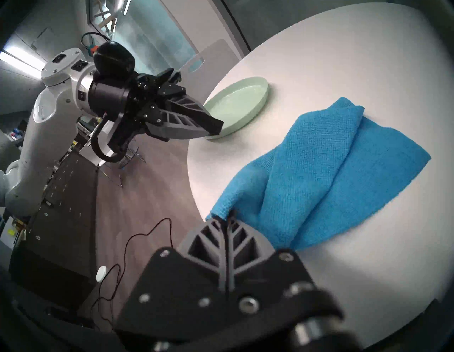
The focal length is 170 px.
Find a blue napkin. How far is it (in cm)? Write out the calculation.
Pixel: (338, 166)
Edges: (280, 144), (355, 225)
Size in the image = √((355 − 280)² + (225 − 144)²) = 110 px
Physical size ≈ 9.7 cm
Distance = focal length × physical size / size in the image = 170 × 9.7 / 110 = 15.0 cm
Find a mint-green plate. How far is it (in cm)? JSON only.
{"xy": [237, 104], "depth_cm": 37.3}
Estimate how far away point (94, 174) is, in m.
3.645
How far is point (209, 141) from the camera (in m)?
0.348
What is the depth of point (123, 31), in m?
2.197
